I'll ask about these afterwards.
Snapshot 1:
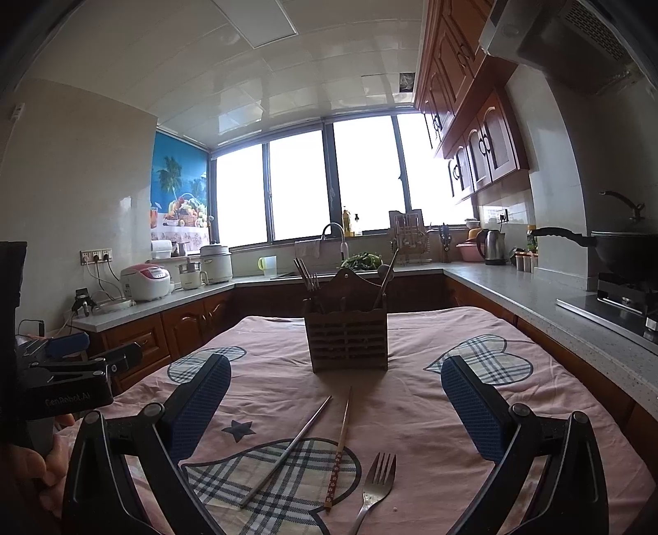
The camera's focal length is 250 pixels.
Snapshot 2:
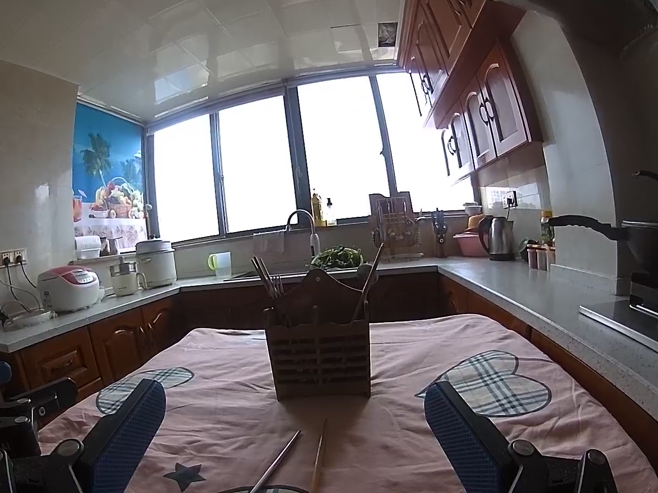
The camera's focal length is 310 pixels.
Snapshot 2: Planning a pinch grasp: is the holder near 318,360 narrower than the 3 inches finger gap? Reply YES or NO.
NO

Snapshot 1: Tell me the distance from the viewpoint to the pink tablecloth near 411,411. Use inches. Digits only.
12

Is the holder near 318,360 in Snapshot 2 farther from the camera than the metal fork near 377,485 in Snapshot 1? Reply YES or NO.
YES

